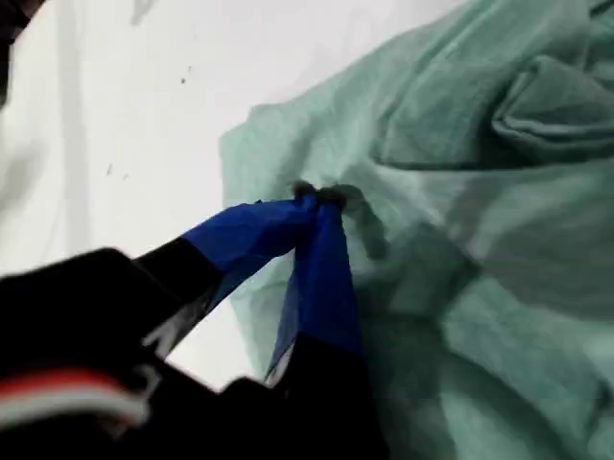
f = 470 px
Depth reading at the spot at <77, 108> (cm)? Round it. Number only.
30
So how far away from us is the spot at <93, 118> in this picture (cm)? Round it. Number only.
28
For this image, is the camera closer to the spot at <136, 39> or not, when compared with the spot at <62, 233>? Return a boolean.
true
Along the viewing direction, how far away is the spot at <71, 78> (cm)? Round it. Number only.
30
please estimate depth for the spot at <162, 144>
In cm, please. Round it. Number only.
24
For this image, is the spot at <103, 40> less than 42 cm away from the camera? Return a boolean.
true
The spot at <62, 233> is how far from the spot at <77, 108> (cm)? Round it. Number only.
8
